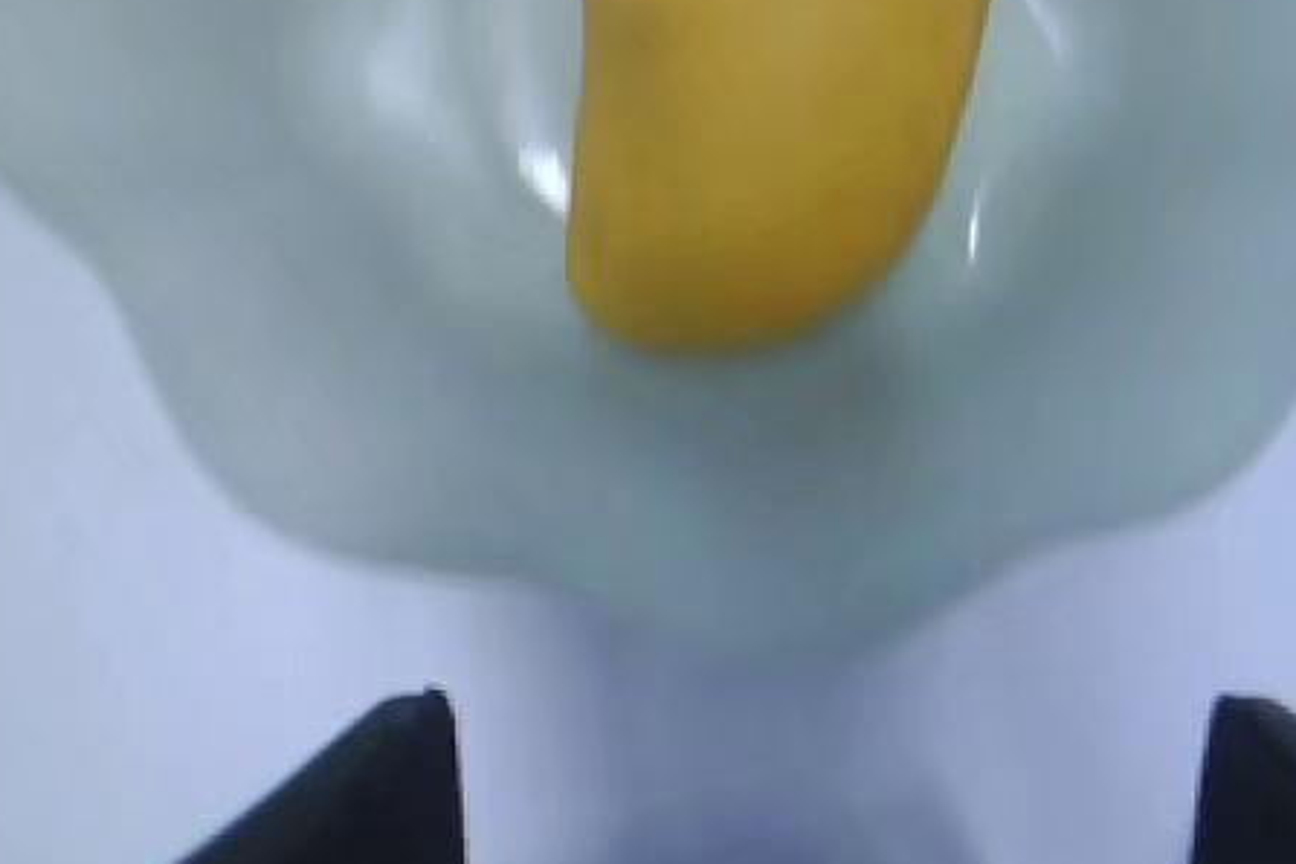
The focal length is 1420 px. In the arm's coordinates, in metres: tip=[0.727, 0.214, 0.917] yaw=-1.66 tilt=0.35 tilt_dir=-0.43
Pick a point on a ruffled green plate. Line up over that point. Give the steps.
Ruffled green plate: at (305, 439)
Spot straight below the gripper: (720, 567)
Offset right in the picture ≈ -0.069 m
Offset up in the picture ≈ 0.022 m
Picture right, in the arm's axes = (cos(yaw), sin(yaw)) = (cos(-1.66), sin(-1.66)) = (-0.089, -0.996)
Picture up, in the arm's axes = (-sin(yaw), cos(yaw)) = (0.996, -0.089)
Move = offset right × picture right + offset up × picture up = -0.069 × (-0.089, -0.996) + 0.022 × (0.996, -0.089) = (0.028, 0.067) m
Target = tip + move = (0.727, 0.214) + (0.028, 0.067) = (0.755, 0.281) m
Distance to move = √(0.028² + 0.067²) = 0.073 m
Lined up before the move (within 0.02 m)? 0.073 ≥ 0.02, so no
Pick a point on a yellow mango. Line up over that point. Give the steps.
Yellow mango: at (781, 33)
Spot straight below the gripper: (720, 567)
Offset right in the picture ≈ 0.003 m
Offset up in the picture ≈ 0.079 m
Picture right, in the arm's axes = (cos(yaw), sin(yaw)) = (cos(-1.66), sin(-1.66)) = (-0.089, -0.996)
Picture up, in the arm's axes = (-sin(yaw), cos(yaw)) = (0.996, -0.089)
Move = offset right × picture right + offset up × picture up = 0.003 × (-0.089, -0.996) + 0.079 × (0.996, -0.089) = (0.078, -0.010) m
Target = tip + move = (0.727, 0.214) + (0.078, -0.010) = (0.805, 0.204) m
Distance to move = √(0.078² + (-0.010)²) = 0.079 m
Lined up before the move (within 0.02 m)? 0.079 ≥ 0.02, so no
